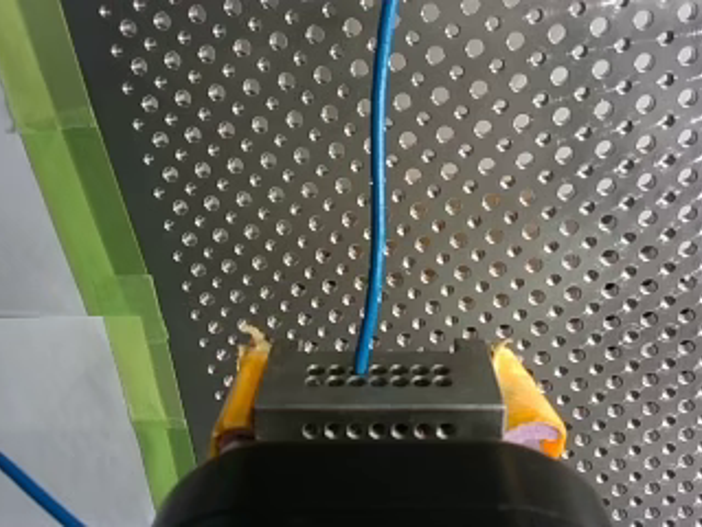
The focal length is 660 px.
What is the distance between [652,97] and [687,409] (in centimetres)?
18.7

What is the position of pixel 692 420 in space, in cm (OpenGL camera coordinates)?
(20.5, -9.4, -39.1)

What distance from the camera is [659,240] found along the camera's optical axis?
1.164ft

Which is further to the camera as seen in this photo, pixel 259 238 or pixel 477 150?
pixel 259 238

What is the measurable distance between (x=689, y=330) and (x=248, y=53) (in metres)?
0.29

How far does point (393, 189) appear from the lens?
36.9 centimetres

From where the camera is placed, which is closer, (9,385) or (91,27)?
(91,27)

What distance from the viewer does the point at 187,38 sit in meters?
0.36

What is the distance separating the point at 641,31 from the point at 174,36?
0.24m

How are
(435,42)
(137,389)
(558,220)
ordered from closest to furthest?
(435,42), (558,220), (137,389)

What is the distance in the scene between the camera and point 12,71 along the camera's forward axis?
0.38 metres

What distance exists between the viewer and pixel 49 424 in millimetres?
484

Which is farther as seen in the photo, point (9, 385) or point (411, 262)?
point (9, 385)

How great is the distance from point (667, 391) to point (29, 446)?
1.465 feet

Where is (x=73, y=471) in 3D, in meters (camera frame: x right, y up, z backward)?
(-0.207, -0.155, -0.497)

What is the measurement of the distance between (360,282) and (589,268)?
5.13 inches

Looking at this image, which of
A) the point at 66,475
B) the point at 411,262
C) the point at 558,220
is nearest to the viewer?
the point at 558,220

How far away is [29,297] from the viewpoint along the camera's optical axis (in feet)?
1.44

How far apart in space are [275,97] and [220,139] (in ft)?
0.13

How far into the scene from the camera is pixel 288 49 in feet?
1.15

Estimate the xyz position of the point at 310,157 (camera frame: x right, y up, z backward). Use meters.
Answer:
(-0.023, 0.059, -0.370)

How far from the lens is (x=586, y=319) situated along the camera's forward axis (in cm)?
37.8

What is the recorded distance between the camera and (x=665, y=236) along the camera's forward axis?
1.159 ft
